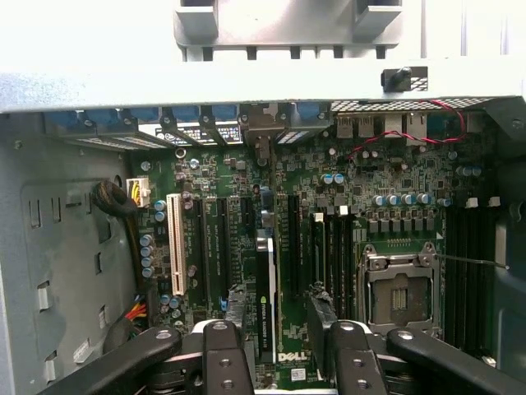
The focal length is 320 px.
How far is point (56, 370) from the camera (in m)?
0.171
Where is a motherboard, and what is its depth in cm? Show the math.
Position in the image: (337, 220)
Opposite edges: (155, 283), (448, 228)
Span in the image = √((448 − 155)² + (283 − 228)²) = 298 px
Actual span ≈ 26.8 cm
Distance from the camera = focal length × actual span ÷ span in the image = 320 × 26.8 ÷ 298 = 28.8 cm
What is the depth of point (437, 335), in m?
0.297
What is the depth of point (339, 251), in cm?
28.7
